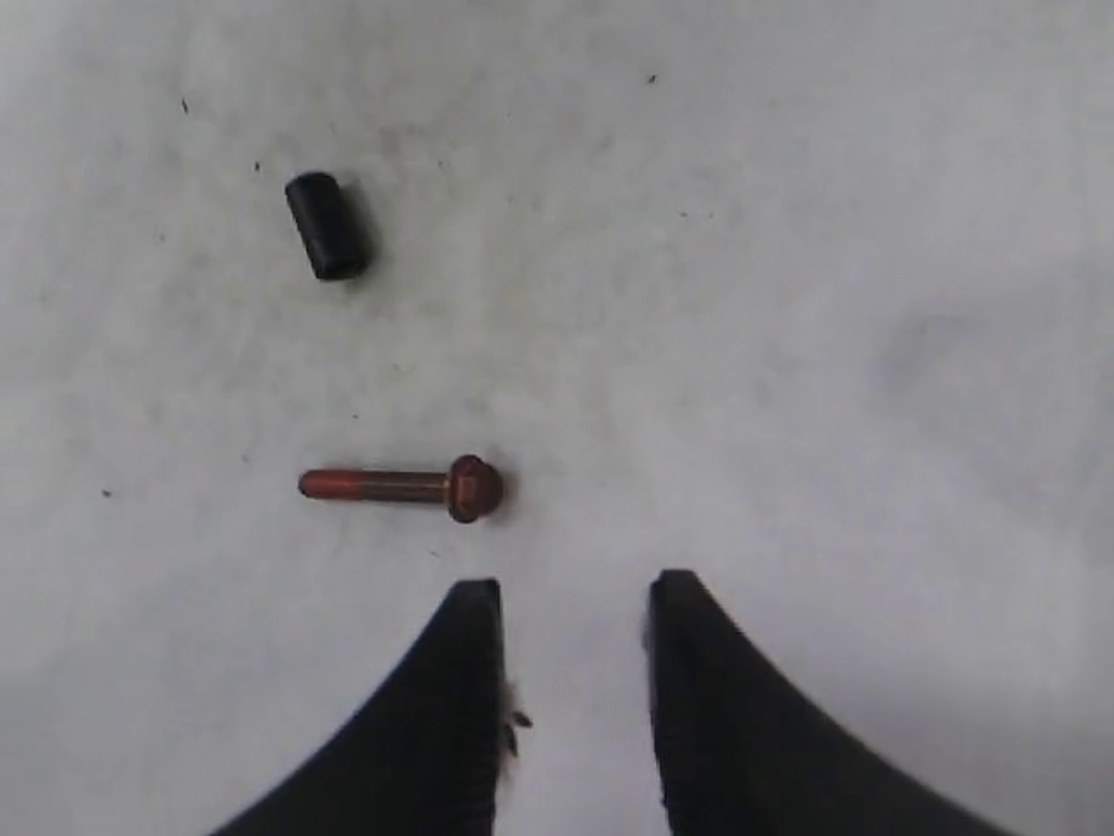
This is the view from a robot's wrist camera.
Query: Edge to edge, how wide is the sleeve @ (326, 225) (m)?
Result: 0.020 m.
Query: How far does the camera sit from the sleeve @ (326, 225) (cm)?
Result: 26.6 cm.
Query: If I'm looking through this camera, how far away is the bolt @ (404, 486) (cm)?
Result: 25.5 cm.
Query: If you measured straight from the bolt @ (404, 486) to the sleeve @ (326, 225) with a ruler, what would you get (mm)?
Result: 85 mm.
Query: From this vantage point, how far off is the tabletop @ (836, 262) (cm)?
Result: 21.9 cm.
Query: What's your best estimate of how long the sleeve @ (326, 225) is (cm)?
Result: 3.4 cm.
